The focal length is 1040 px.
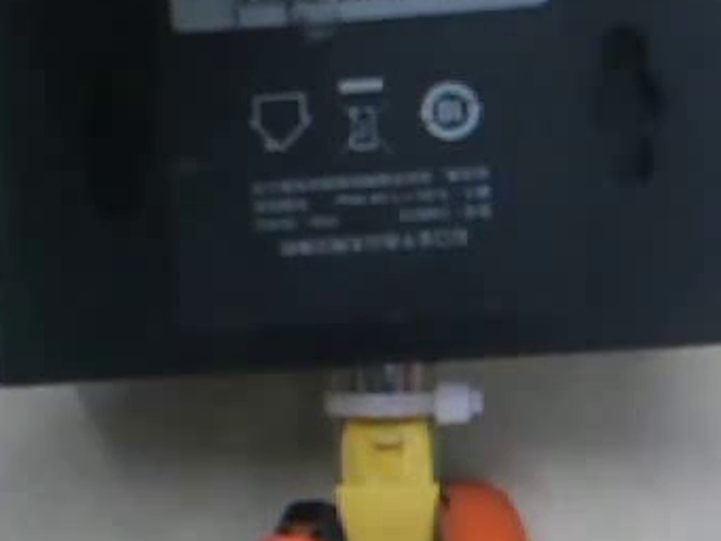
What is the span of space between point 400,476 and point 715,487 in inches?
1.69

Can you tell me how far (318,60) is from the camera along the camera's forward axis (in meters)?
0.114

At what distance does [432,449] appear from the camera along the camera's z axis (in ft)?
0.392

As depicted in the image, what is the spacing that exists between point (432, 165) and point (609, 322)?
2.6 cm

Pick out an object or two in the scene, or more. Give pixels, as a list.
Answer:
- clear plug (402, 396)

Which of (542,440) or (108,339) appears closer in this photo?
(108,339)

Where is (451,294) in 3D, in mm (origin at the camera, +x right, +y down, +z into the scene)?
(10, 3, 112)

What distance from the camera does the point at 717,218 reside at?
0.370 feet

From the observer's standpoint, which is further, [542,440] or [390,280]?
[542,440]

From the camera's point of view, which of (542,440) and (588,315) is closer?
(588,315)

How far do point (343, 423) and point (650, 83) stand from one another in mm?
51

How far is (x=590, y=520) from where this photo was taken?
13.1cm

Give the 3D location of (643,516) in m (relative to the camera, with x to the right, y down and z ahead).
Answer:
(0.036, 0.031, 0.131)

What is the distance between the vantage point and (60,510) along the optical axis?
131 millimetres

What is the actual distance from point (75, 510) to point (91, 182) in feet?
0.145

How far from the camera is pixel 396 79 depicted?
0.375 feet

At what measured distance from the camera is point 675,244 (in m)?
0.112

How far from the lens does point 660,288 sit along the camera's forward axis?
11.2 cm
